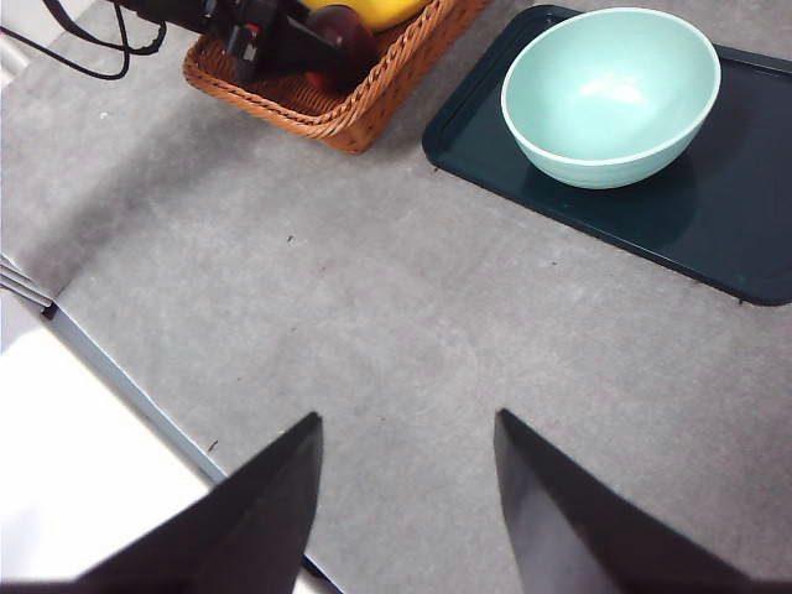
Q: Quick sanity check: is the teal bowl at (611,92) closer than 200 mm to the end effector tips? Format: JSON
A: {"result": false}
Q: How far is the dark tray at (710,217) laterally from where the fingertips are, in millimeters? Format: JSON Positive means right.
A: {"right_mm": 179}
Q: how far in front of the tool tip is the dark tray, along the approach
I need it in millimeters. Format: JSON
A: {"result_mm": 221}
